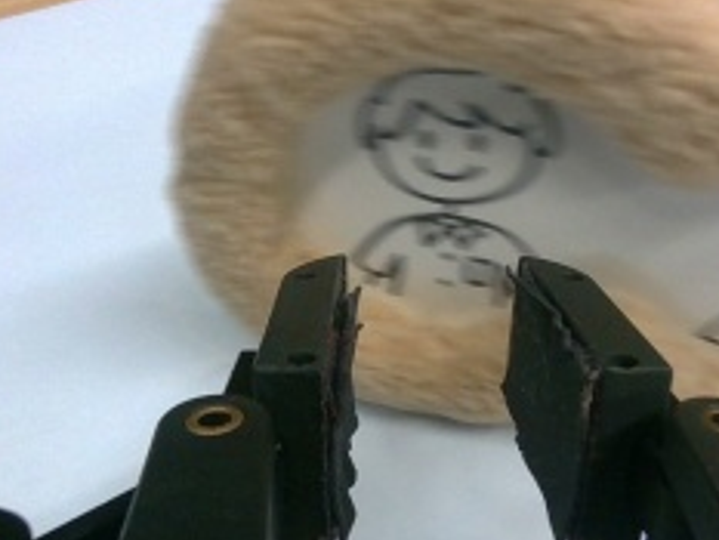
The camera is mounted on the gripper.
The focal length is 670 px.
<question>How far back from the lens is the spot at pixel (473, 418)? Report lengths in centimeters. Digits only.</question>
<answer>17.8</answer>
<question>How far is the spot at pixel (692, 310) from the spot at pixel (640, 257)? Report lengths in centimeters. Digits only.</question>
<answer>2.8</answer>
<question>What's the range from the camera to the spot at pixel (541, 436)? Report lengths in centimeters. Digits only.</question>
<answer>8.8</answer>
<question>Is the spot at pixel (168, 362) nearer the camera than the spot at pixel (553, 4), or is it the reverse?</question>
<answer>spot at pixel (553, 4)</answer>
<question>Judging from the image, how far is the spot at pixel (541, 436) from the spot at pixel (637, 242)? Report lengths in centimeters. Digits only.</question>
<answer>6.5</answer>
